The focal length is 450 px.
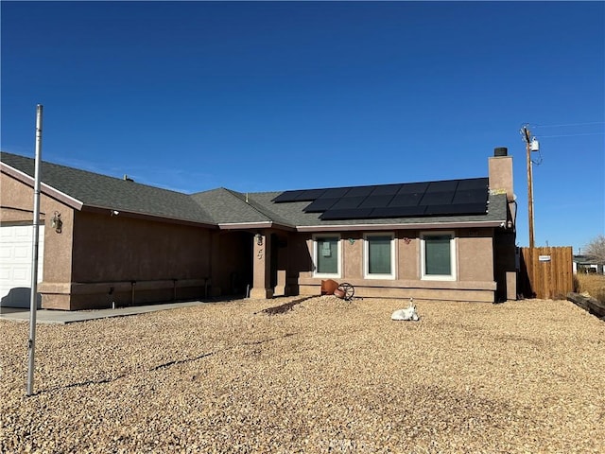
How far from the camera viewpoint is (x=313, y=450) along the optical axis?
3691 mm

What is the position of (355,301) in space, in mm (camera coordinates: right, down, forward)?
(1745, 2425, 14594)

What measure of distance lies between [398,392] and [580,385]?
7.68ft

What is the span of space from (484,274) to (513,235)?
3343mm

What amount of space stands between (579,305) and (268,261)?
390 inches

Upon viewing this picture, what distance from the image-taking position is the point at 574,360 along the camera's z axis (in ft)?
22.2

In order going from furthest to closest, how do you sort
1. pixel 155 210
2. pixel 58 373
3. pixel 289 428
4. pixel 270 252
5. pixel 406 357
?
pixel 270 252 → pixel 155 210 → pixel 406 357 → pixel 58 373 → pixel 289 428

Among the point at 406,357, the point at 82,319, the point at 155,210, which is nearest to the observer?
the point at 406,357

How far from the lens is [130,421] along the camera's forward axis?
167 inches

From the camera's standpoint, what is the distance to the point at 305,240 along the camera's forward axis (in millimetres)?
17109

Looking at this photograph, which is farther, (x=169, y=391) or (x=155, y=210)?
(x=155, y=210)

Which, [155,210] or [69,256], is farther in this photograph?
[155,210]

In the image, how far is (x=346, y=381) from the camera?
561cm

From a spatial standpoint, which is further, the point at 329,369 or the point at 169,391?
the point at 329,369

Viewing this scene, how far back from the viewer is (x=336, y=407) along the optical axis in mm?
4695

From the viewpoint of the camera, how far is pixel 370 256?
16.1 meters

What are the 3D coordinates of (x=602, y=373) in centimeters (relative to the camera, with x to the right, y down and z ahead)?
(409, 199, 609)

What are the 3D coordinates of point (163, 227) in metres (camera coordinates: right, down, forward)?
(-4.56, 0.02, 14.61)

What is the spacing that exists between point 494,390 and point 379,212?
1120cm

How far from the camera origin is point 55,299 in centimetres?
1170

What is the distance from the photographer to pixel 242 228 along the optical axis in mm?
15734

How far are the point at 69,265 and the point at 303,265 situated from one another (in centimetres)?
817

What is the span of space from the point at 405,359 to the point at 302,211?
39.6 feet
